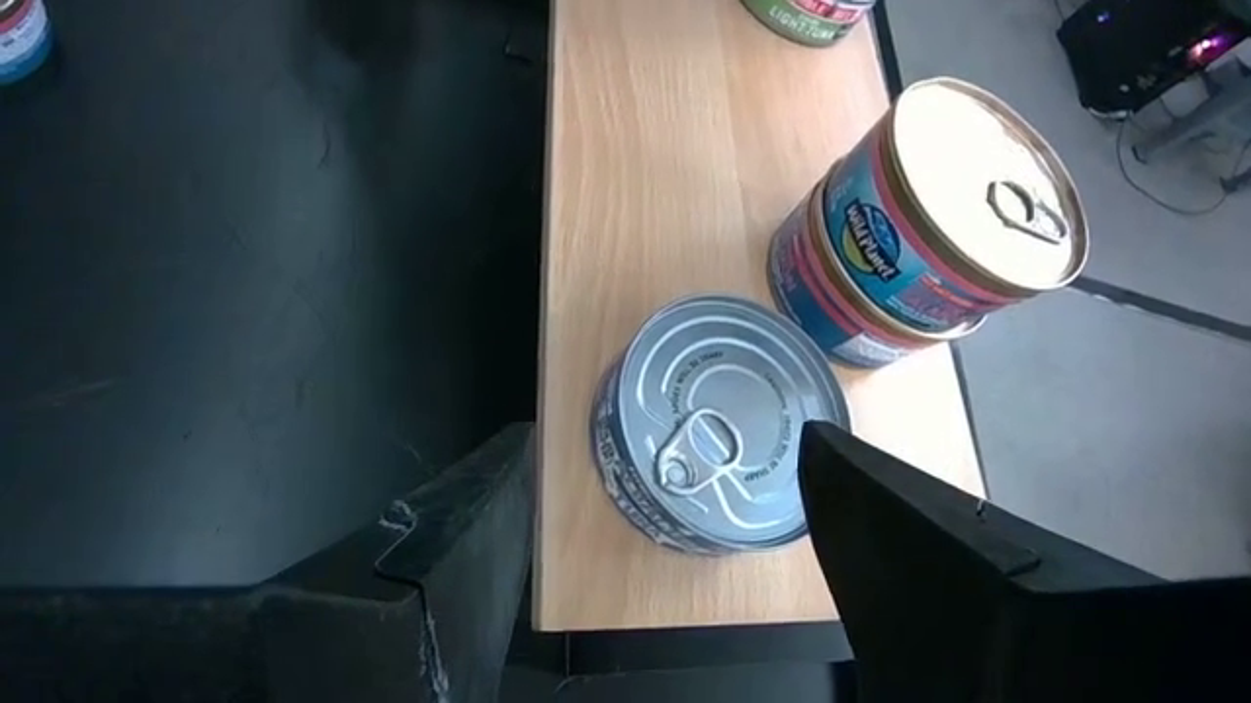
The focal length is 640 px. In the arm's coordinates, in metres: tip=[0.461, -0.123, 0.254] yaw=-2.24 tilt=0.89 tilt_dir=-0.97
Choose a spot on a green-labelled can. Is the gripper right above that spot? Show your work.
Green-labelled can: at (818, 30)
Spot straight below the gripper: (474, 595)
Gap right in the image ≈ 0.127 m
Gap up in the image ≈ 0.271 m
Image right, in the arm's axes = (cos(yaw), sin(yaw)) = (cos(-2.24), sin(-2.24)) = (-0.620, -0.784)
Image up, in the arm's axes = (-sin(yaw), cos(yaw)) = (0.784, -0.620)
Move = gap right × image right + gap up × image up = 0.127 × (-0.620, -0.784) + 0.271 × (0.784, -0.620) = (0.134, -0.268) m
Target = tip + move = (0.461, -0.123) + (0.134, -0.268) = (0.595, -0.391) m
Distance to move = √(0.134² + (-0.268)²) = 0.300 m
Lined up (within 0.02 m)? 0.300 ≥ 0.02, so no
